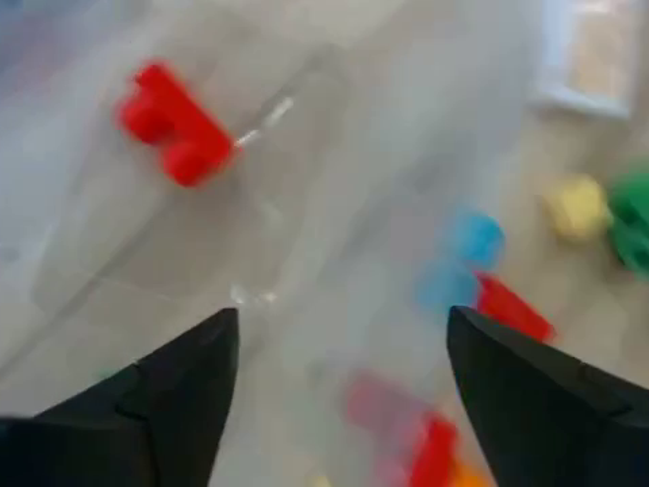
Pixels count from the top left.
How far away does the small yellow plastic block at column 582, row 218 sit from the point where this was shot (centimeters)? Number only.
31.5
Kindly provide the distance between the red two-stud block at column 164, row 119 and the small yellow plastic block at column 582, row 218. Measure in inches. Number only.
11.5
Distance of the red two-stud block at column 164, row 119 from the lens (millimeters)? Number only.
231
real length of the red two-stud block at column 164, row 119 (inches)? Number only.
2.3
